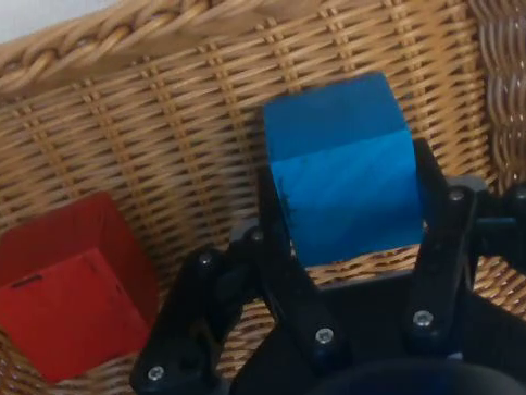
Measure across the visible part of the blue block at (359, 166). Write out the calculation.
Physical size ≈ 4.3 cm
Endpoints: (276, 186), (413, 154)
Size in the image = √((413 − 276)² + (186 − 154)²) = 141 px
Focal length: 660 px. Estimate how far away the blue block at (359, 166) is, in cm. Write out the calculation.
Depth = focal length × physical size / size in the image = 660 × 4.3 / 141 = 20.1 cm
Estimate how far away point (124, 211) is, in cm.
28.7
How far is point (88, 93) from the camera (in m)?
0.260
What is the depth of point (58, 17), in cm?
25.3
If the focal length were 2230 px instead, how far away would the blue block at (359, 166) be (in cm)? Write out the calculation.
Depth = focal length × physical size / size in the image = 2230 × 4.3 / 141 = 68.0 cm
